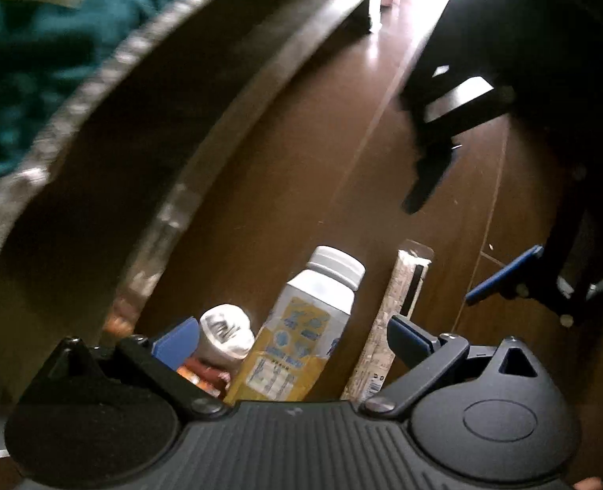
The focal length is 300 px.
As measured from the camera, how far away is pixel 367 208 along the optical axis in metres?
0.256

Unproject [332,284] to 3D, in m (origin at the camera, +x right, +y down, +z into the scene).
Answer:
(0.021, 0.027, 0.201)

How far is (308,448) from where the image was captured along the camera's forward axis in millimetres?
48

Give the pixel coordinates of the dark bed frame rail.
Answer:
[147, 151]

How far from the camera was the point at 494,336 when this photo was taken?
0.744 ft

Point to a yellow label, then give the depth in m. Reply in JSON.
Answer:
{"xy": [297, 336], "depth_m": 0.196}

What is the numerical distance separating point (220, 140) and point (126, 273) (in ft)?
0.350

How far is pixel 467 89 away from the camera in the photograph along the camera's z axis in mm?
105

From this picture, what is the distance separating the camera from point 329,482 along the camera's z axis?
4.0cm

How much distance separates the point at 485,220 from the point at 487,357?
8.34 inches

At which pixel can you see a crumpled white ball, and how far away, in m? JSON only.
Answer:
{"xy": [226, 336], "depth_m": 0.214}

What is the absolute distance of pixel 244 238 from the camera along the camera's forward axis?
25.8cm

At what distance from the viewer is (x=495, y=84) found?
3.56 inches

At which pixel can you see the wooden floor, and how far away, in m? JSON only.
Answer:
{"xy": [297, 162], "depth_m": 0.272}

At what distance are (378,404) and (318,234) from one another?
0.200 m

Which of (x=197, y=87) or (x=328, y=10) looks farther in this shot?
(x=328, y=10)

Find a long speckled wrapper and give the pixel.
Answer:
[384, 325]

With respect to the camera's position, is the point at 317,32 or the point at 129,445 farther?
the point at 317,32

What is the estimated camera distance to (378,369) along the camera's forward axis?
0.702 ft

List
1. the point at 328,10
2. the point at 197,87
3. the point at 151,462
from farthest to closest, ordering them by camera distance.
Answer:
the point at 328,10, the point at 197,87, the point at 151,462

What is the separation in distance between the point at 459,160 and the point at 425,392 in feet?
0.863

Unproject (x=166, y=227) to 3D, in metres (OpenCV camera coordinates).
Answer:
(-0.088, -0.011, 0.179)
